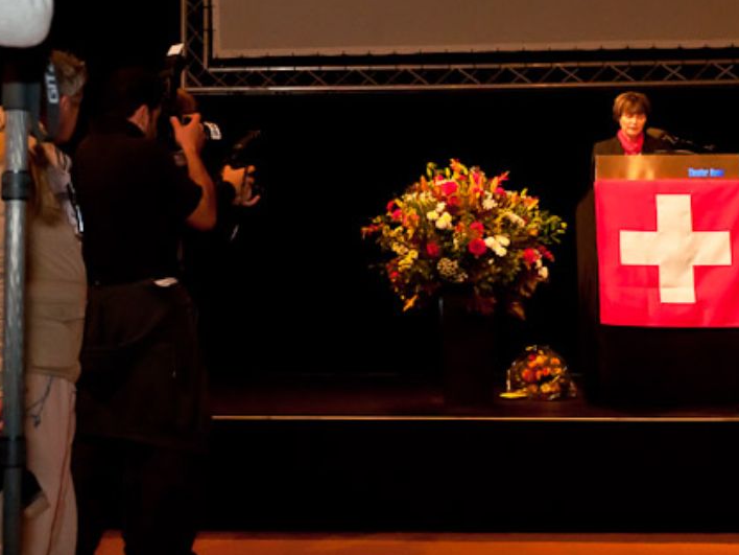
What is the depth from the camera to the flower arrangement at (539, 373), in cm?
605.9
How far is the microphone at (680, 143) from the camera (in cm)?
594.7
